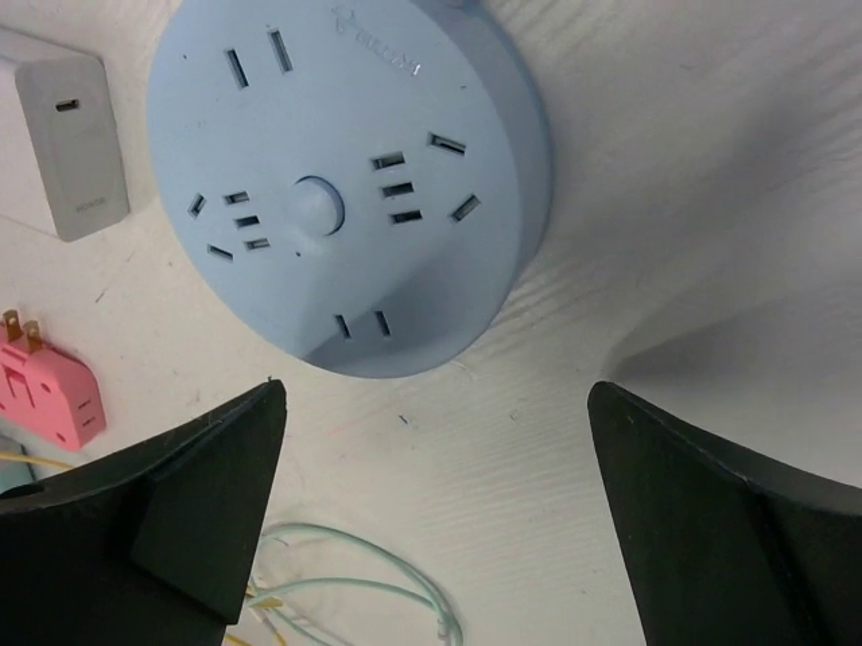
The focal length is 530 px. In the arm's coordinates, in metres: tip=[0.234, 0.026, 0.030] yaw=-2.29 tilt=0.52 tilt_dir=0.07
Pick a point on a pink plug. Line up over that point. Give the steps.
Pink plug: at (49, 390)
Where the gripper would land: (465, 354)
Error right in the picture ~ -0.202 m
Error up in the picture ~ -0.059 m
Picture right, in the arm's axes = (cos(yaw), sin(yaw)) = (cos(-2.29), sin(-2.29)) = (-0.659, -0.752)
Picture up, in the arm's axes = (-sin(yaw), cos(yaw)) = (0.752, -0.659)
Move = error right * picture right + error up * picture up = -0.202 * (-0.659, -0.752) + (-0.059) * (0.752, -0.659) = (0.089, 0.191) m
Goal = tip + move = (0.234, 0.026) + (0.089, 0.191) = (0.323, 0.217) m
Length of the move = sqrt(0.089**2 + 0.191**2) = 0.211 m
Lined up already (within 0.02 m)? 0.211 >= 0.02, so no
